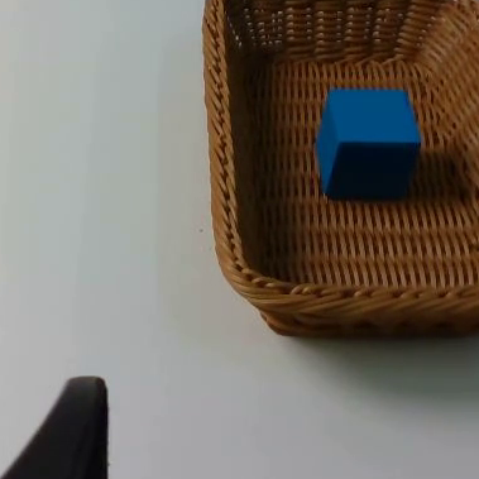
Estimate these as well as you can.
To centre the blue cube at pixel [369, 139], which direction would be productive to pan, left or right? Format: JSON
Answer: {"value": "right"}
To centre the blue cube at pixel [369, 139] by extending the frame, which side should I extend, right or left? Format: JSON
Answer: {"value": "right"}
